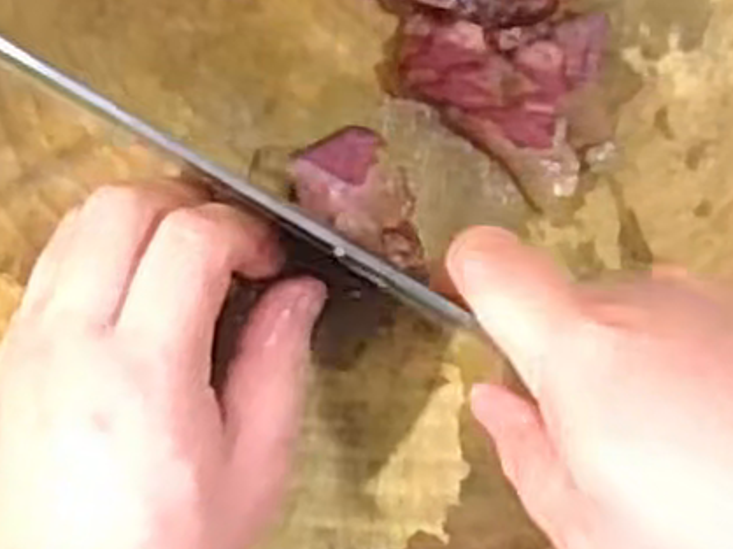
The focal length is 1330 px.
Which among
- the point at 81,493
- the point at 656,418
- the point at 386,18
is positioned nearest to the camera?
the point at 656,418

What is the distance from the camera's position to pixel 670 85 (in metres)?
0.441

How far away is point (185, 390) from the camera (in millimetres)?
366

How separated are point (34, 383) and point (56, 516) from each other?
0.118ft

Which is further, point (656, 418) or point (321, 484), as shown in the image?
point (321, 484)

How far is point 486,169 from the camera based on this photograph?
444mm

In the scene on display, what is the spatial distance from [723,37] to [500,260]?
157mm

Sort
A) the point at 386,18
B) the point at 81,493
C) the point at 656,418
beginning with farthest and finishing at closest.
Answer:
the point at 386,18 → the point at 81,493 → the point at 656,418

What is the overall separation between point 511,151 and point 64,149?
0.473ft

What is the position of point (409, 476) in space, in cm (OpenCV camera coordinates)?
(1.4, 6.5, 43.7)

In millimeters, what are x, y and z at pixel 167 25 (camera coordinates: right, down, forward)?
(-65, -82, 438)

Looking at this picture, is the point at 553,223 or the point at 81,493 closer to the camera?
the point at 81,493

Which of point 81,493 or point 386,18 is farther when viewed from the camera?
point 386,18

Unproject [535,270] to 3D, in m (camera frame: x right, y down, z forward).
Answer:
(0.042, -0.001, 0.329)

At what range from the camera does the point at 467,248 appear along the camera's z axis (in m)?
0.341

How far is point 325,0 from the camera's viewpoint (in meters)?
0.438

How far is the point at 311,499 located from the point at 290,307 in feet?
0.243

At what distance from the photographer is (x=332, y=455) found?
17.27 inches

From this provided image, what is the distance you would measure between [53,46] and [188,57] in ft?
0.140

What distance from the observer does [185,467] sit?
1.194ft

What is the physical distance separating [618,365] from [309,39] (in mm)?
181

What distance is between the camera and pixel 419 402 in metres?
0.438

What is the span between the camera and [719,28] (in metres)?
0.440
